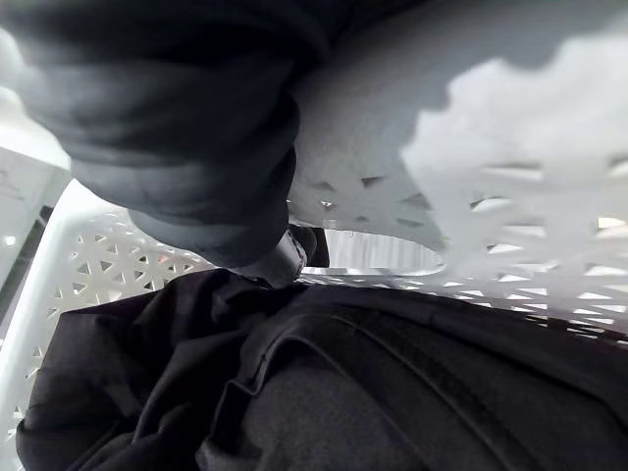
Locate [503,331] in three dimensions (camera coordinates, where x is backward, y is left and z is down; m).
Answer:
(-0.101, -0.067, 0.029)

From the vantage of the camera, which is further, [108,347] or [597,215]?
[108,347]

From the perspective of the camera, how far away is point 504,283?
0.341ft

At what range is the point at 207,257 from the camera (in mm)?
82

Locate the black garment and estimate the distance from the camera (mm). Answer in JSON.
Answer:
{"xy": [344, 392], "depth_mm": 96}

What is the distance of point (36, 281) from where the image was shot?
0.535ft

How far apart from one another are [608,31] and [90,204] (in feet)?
0.712

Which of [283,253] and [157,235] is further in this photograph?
[283,253]

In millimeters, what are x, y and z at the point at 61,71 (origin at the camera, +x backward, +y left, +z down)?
(-39, 33, -23)

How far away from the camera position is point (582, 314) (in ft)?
0.340

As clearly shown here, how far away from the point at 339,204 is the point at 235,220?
3.4 centimetres

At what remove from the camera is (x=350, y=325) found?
0.109m

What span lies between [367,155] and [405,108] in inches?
0.62

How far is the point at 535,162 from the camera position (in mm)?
61

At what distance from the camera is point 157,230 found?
0.074 meters

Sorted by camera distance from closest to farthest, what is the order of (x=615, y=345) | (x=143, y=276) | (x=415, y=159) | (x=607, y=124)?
(x=607, y=124), (x=415, y=159), (x=615, y=345), (x=143, y=276)

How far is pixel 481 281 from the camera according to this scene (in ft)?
0.345

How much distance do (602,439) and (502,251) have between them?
0.052 m
